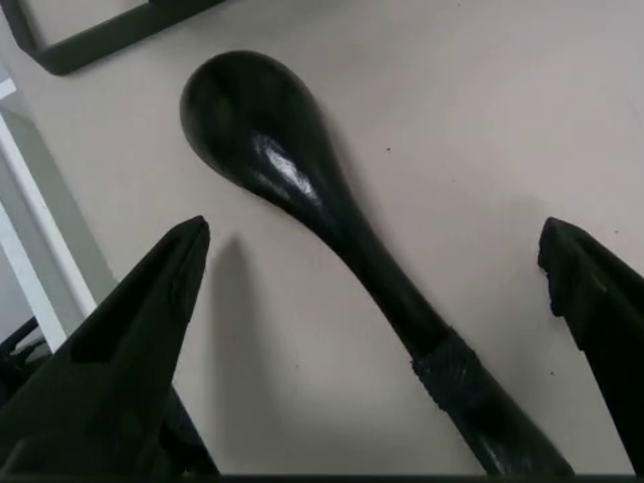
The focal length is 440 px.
How far is the spot at pixel 572,146 located from the spot at pixel 240,264 (mm)?
Approx. 107 millimetres

Please estimate how far the black spoon near 274,148 lies from the spot at pixel 144,97. Report lengths in mm.
Approx. 61 millimetres

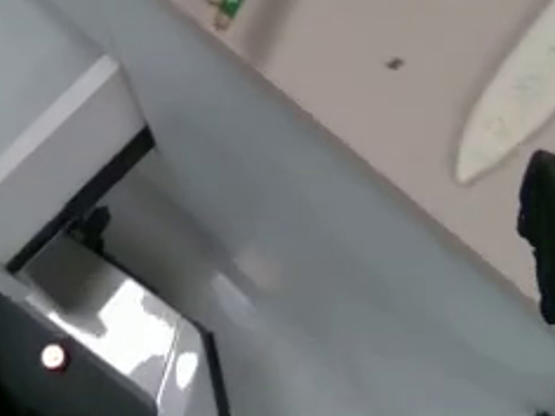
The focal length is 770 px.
How far is the spot at pixel 196,358 located from the spot at pixel 459,205 (mm)?
Approx. 578 millimetres

Please estimate how far the spot at pixel 41,109 lies from the spot at pixel 476,3. Report lengths in mm.
Approx. 511 millimetres

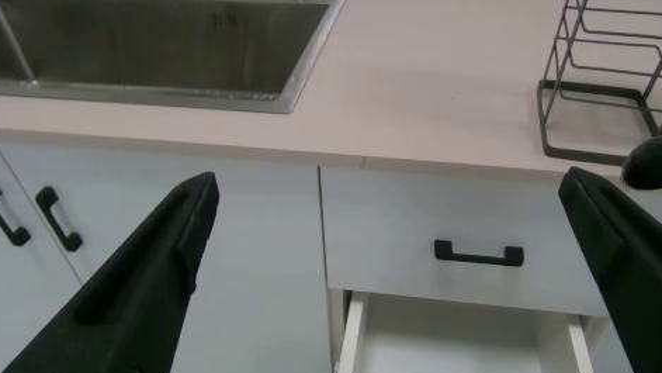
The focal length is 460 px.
How far is the spot at pixel 139,321 located from the drawer near 347,362 (mm)?
Approx. 521 millimetres

Please estimate how far the spot at pixel 470,83 lies from the spot at pixel 388,209. Report lengths in mm.
Approx. 195 millimetres

